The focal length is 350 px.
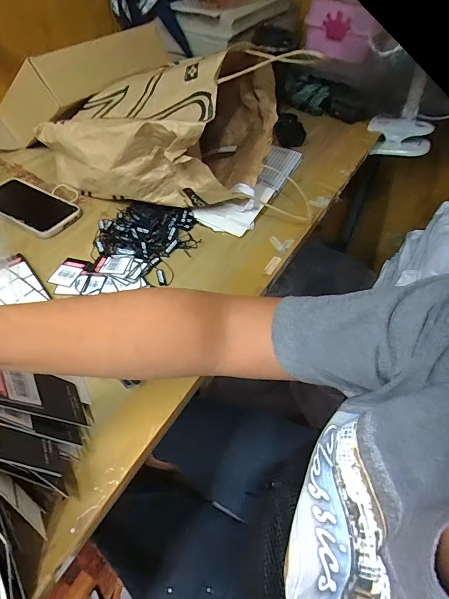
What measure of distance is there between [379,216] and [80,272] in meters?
1.001

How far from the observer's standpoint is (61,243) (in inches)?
19.87

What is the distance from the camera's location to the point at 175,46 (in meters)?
0.752

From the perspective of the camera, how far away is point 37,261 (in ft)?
1.575

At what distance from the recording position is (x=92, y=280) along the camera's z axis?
460 millimetres

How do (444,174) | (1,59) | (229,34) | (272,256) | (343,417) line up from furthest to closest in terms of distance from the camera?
1. (444,174)
2. (229,34)
3. (1,59)
4. (272,256)
5. (343,417)

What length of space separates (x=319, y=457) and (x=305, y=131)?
65.2 cm

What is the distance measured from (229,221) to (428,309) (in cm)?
35.8

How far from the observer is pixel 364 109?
2.650 ft

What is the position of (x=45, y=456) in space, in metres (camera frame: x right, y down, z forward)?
(-0.135, 0.118, 0.263)

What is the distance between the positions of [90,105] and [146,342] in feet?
1.568

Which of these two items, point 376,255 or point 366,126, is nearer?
point 366,126

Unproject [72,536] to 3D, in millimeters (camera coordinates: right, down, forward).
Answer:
(-125, 195, 287)

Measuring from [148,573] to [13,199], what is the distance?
598 millimetres

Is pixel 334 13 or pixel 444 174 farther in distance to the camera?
pixel 444 174

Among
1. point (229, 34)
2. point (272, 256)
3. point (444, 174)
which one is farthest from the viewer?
point (444, 174)

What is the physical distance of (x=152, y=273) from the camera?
0.473 metres

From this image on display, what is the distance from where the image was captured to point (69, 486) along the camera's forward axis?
1.016 feet

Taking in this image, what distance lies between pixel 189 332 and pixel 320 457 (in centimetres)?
14.1

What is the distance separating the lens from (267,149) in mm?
562

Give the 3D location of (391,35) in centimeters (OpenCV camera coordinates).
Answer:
(39.0, -61.6, 81.5)

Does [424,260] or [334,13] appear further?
[334,13]

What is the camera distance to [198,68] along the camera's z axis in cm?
43.6
